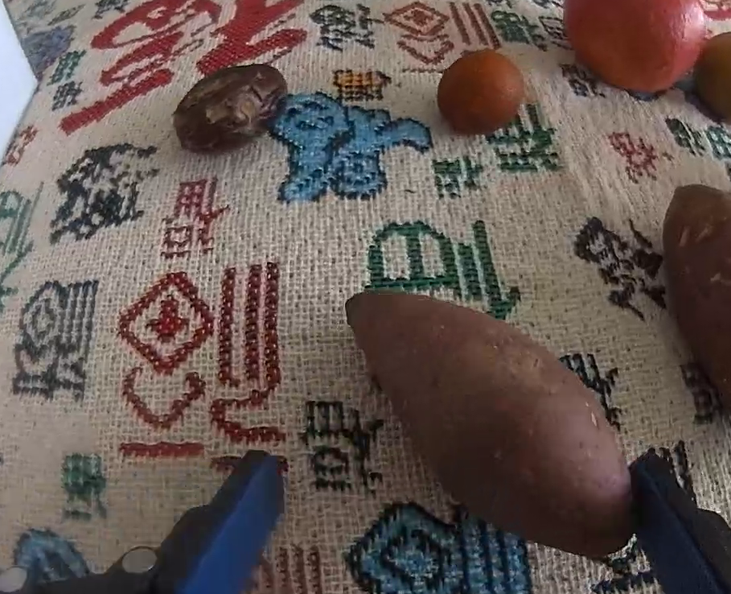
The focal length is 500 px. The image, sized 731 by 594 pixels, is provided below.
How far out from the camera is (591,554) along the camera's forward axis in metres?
0.088

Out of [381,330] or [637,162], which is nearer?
[381,330]

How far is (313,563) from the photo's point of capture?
0.358ft

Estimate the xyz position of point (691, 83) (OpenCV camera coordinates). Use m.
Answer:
(0.163, -0.115, 0.199)

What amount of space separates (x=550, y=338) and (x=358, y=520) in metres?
0.074

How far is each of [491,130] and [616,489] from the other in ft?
0.425

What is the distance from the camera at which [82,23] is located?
23.2cm

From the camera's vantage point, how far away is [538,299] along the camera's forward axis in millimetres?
142

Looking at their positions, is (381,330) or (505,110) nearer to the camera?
(381,330)

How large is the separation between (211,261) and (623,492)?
13.0 cm

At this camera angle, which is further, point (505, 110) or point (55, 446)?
point (505, 110)

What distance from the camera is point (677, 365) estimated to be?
0.425 feet

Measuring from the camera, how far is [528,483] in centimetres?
8.8

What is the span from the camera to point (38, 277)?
149mm

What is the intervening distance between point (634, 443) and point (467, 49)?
6.97 inches

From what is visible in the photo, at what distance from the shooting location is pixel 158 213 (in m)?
0.160

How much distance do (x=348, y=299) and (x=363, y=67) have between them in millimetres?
116

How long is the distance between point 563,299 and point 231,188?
115 millimetres

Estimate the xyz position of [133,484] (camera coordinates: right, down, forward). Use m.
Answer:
(-0.065, 0.049, 0.118)

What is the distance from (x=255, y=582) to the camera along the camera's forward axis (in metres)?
0.107

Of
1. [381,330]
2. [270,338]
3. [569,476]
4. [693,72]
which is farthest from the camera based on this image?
[693,72]

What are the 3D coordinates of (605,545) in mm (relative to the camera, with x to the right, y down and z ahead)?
(49, 52, 85)

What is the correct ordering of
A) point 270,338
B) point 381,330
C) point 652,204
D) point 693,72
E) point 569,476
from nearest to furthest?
1. point 569,476
2. point 381,330
3. point 270,338
4. point 652,204
5. point 693,72
